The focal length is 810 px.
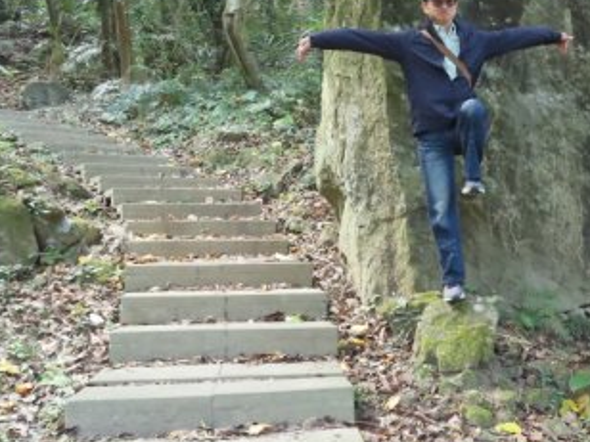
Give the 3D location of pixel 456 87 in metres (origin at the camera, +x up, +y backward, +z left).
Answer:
(0.90, -5.33, -1.09)

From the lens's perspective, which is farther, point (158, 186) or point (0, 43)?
point (0, 43)

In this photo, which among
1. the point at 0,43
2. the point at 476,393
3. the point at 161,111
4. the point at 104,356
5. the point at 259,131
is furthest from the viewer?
the point at 0,43

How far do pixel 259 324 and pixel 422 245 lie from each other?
4.26ft

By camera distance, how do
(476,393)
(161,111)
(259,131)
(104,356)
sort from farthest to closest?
1. (161,111)
2. (259,131)
3. (104,356)
4. (476,393)

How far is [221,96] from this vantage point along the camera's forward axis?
12.9 metres

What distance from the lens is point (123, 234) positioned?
7.82m

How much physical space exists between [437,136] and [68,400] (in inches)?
110

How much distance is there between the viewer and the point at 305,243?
25.6ft

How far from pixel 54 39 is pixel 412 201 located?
44.9 feet

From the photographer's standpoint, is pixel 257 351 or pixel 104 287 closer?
pixel 257 351

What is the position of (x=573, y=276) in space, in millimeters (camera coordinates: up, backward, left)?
(-443, -6183, -2195)

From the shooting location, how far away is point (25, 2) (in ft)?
72.9

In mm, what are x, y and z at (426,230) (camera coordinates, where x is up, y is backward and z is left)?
(-71, -5884, -965)

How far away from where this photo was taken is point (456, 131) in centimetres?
529

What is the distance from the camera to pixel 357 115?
255 inches

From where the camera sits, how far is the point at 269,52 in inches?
593

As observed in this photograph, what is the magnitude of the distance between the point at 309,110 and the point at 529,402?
729cm

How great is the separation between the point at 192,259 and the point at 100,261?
2.50 ft

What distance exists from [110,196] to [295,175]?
2.02 meters

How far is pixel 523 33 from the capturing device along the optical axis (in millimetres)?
5470

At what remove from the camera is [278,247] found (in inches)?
295

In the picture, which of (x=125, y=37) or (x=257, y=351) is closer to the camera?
(x=257, y=351)
